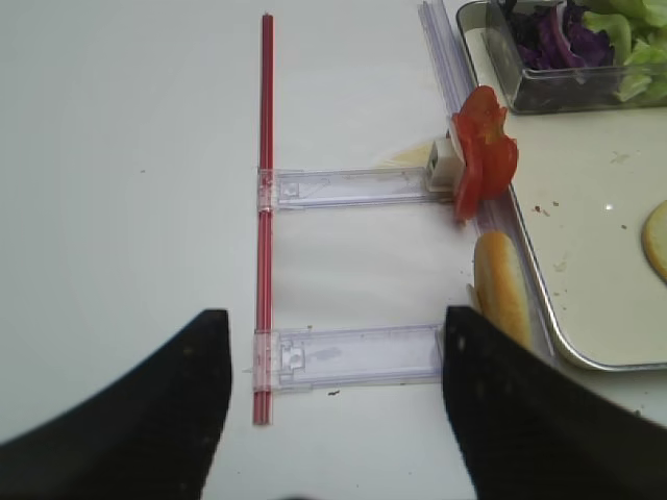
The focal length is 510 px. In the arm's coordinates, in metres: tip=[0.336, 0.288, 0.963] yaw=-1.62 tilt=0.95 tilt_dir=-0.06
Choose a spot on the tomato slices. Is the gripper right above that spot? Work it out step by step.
Tomato slices: at (483, 154)
Where the gripper would land: (327, 471)
Gap right in the picture ≈ 0.109 m
Gap up in the picture ≈ 0.198 m
Picture right, in the arm's axes = (cos(yaw), sin(yaw)) = (cos(-1.62), sin(-1.62)) = (-0.049, -0.999)
Picture up, in the arm's axes = (-sin(yaw), cos(yaw)) = (0.999, -0.049)
Move = gap right * picture right + gap up * picture up = 0.109 * (-0.049, -0.999) + 0.198 * (0.999, -0.049) = (0.192, -0.119) m
New position = tip + move = (0.336, 0.288) + (0.192, -0.119) = (0.528, 0.169) m
Length of the move = sqrt(0.192^2 + (-0.119)^2) = 0.226 m
Lined up (within 0.02 m)? 0.226 >= 0.02, so no
